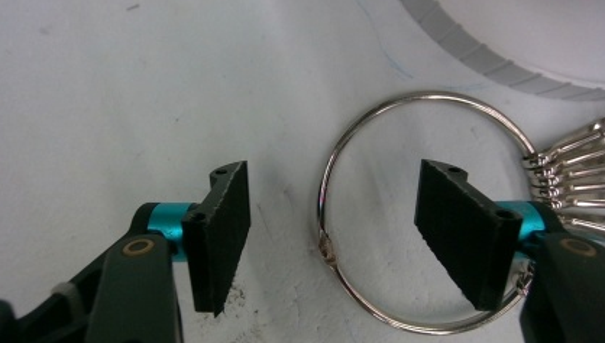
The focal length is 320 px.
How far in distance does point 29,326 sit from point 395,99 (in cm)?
11.4

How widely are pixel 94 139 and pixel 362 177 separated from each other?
10.0 centimetres

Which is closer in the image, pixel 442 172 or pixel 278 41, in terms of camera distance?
pixel 442 172

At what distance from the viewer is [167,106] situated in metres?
0.12

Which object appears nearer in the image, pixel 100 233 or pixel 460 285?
pixel 460 285

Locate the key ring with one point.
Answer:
(323, 190)

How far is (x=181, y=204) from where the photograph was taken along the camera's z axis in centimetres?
7.2

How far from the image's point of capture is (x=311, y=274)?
12.0 centimetres

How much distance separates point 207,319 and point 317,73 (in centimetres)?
10.2

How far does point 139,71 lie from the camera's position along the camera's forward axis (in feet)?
0.37

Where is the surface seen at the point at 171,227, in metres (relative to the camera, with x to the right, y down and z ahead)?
(-0.028, 0.012, 0.068)

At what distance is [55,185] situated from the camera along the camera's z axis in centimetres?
11.6

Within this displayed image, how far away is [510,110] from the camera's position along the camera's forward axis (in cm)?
11.7

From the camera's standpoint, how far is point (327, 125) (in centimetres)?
11.6

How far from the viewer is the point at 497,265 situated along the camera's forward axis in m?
0.06

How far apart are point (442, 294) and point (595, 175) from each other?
0.223 ft

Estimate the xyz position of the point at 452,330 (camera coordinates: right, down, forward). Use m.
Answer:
(0.057, 0.060, 0.119)

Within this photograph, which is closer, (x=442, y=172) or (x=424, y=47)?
(x=442, y=172)
